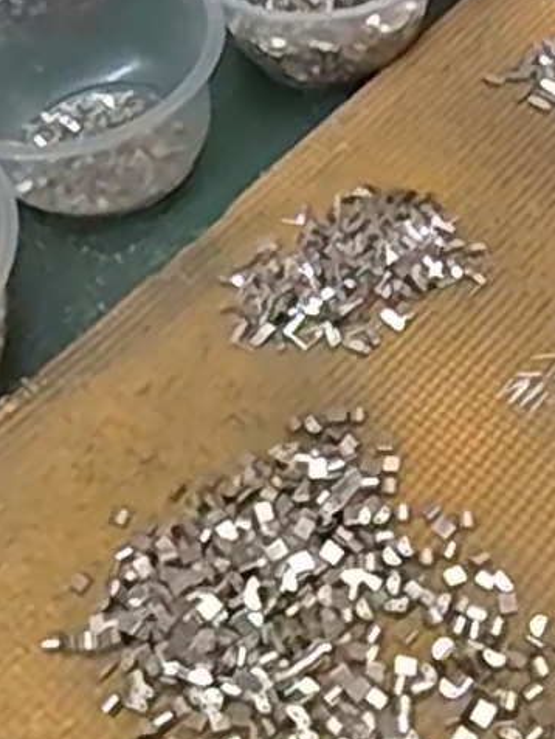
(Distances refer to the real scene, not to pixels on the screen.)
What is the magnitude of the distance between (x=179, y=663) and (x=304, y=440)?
83 millimetres

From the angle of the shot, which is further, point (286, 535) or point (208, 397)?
point (208, 397)

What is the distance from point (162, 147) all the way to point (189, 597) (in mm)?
205

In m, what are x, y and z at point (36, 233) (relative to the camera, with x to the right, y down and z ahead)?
(-0.095, -0.054, 0.453)

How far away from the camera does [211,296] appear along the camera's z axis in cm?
41.5

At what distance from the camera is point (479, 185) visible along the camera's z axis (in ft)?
1.40

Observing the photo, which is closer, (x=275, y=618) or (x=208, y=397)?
(x=275, y=618)

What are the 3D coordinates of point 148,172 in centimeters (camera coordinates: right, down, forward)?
(-5.2, -7.9, 45.5)

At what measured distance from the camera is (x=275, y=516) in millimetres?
356

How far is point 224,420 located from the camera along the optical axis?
388 millimetres

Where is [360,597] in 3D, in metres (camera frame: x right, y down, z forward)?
(0.025, 0.068, 0.340)

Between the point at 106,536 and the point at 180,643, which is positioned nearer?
the point at 180,643

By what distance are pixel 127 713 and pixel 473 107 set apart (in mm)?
266

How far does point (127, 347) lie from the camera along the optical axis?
40.8cm

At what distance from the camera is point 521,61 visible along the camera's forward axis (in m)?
0.46

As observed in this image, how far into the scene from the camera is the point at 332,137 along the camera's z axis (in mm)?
453

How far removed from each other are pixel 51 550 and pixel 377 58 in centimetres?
23.5

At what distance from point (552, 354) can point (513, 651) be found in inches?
4.17

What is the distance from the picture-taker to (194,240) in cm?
43.4

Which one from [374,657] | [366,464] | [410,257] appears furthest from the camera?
[410,257]

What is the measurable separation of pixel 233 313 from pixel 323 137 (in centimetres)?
9.3

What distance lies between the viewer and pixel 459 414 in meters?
0.37

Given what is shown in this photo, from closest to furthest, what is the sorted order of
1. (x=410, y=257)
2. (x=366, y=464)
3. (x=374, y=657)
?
(x=374, y=657) → (x=366, y=464) → (x=410, y=257)
